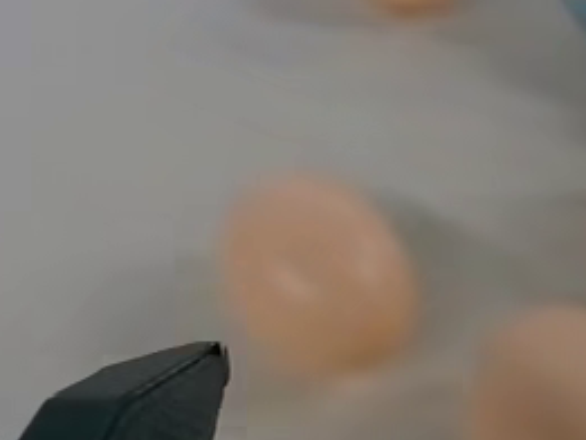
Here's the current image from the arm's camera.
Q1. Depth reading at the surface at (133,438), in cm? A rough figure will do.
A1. 8 centimetres.

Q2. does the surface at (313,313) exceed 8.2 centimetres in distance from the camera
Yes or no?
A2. Yes.

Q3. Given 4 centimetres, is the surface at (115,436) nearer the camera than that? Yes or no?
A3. No.

